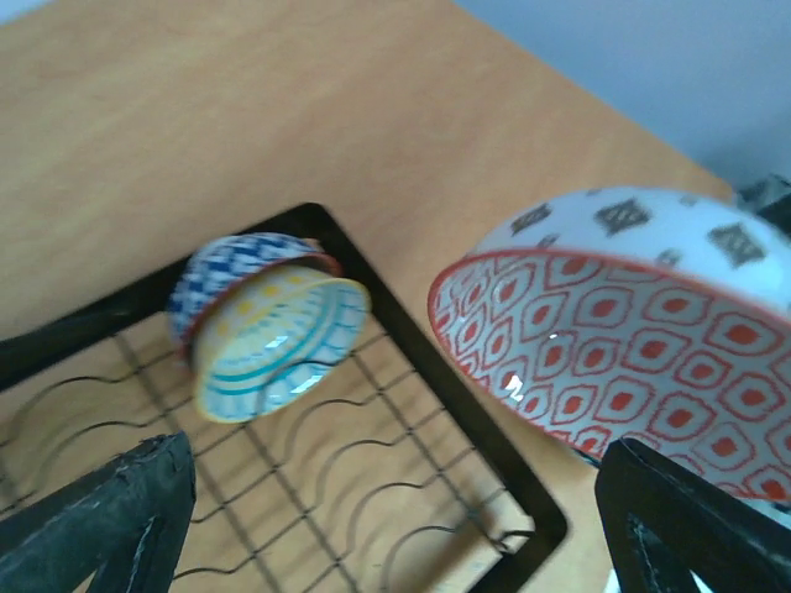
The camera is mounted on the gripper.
To get the blue patterned bowl @ (220, 266) to the red-patterned bowl @ (682, 389), which way does it have to go in the frame: down or up?
Options: up | down
down
Please indicate whether the robot's gripper is to the left or right of the blue patterned bowl @ (220, 266) in the image.
Options: right | left
right
To get the red-patterned bowl @ (682, 389) over to the blue patterned bowl @ (220, 266), would it have to go right or left in the image?
Options: left | right
left
Suppose the red-patterned bowl @ (682, 389) doesn't move. Would the blue patterned bowl @ (220, 266) have to travel farther from the camera or closer to the camera to reach it?
Options: farther | closer
closer
